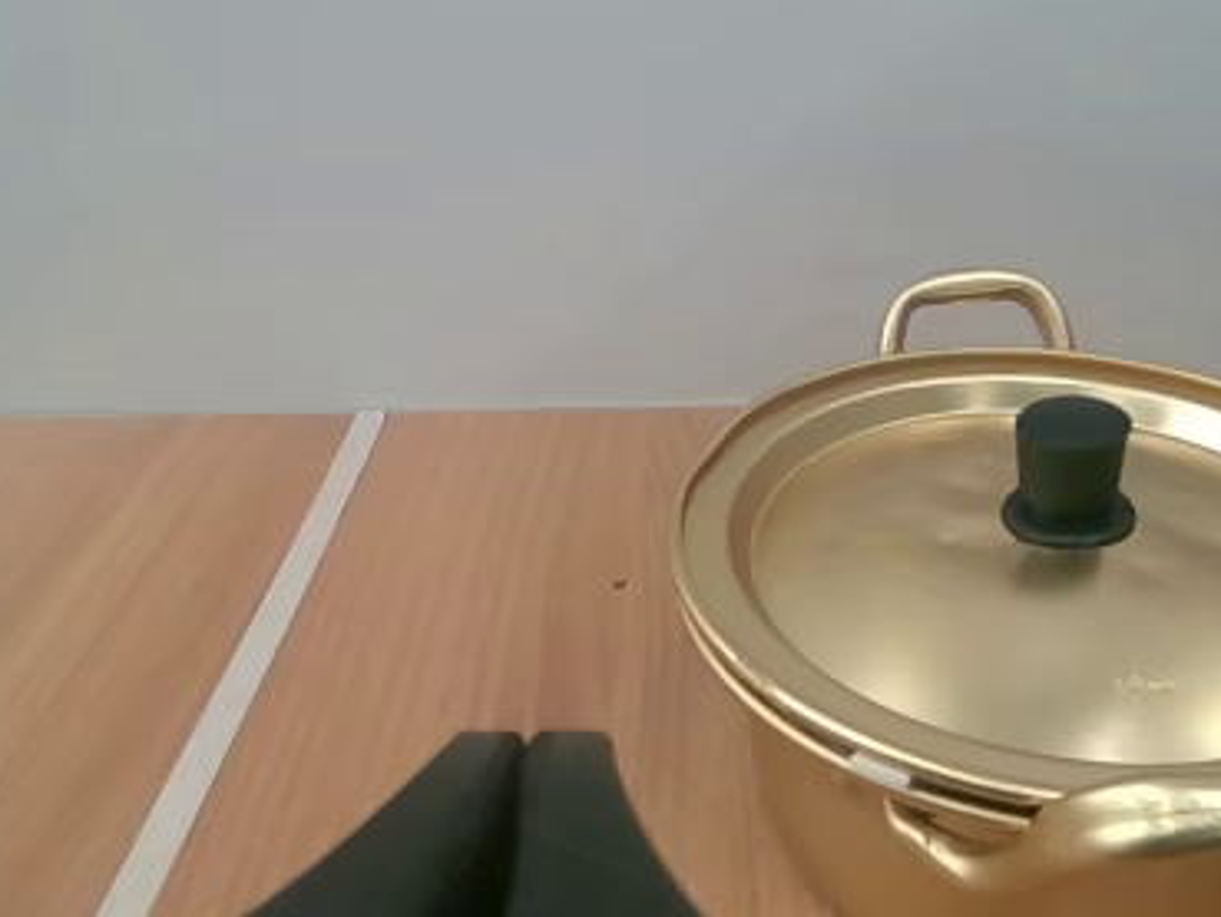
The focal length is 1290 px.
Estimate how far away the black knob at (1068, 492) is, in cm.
27.7
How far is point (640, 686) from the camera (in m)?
0.35
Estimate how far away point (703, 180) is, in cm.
44.8
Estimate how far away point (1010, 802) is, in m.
0.22
